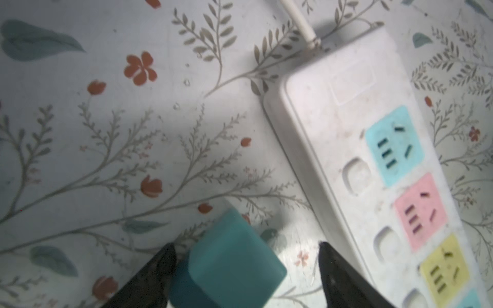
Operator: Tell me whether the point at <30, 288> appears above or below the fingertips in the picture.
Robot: Below
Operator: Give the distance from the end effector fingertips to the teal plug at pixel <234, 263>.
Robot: 1.4 cm
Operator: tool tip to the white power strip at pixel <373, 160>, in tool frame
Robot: Right by 7.1 cm, up by 4.2 cm and forward by 2.2 cm
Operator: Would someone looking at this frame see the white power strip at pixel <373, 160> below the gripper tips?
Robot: No
